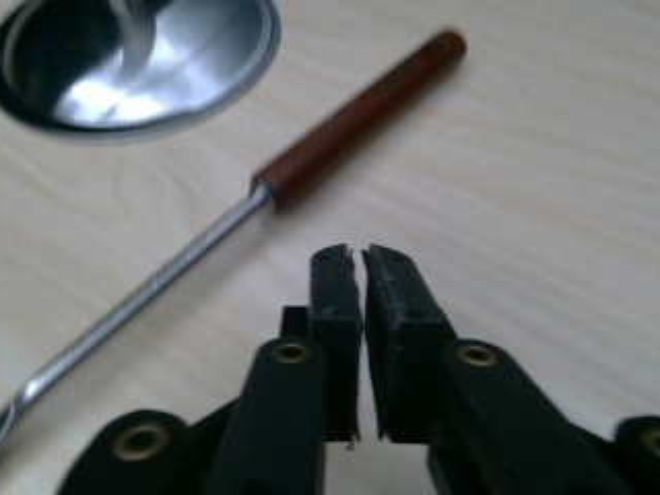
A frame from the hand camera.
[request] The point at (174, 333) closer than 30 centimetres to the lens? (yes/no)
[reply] Yes.
